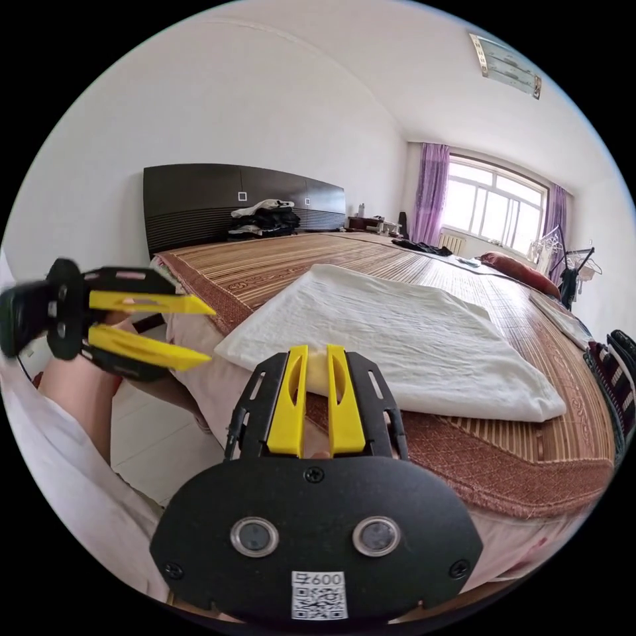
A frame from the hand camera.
How far does the camera sit from the surface at (350,158)?
=> 1.834 m
Camera-wise, the surface at (360,279) or the surface at (362,260), which is closer?
=> the surface at (360,279)
between the surface at (381,178) and the surface at (426,438) which is further from camera
=> the surface at (381,178)
